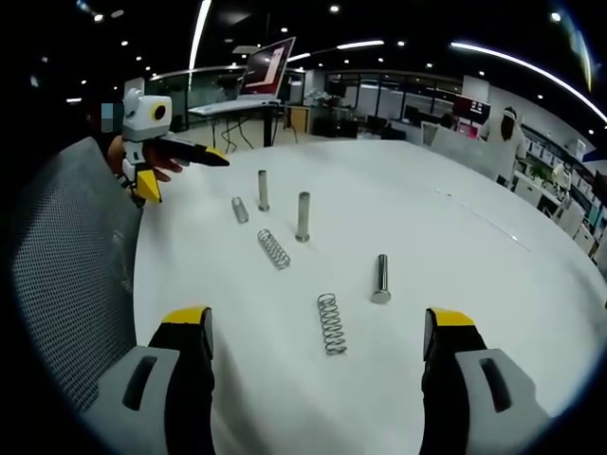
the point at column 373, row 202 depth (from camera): 332 millimeters
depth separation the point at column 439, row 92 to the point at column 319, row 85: 1656 millimeters
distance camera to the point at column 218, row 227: 247 millimeters
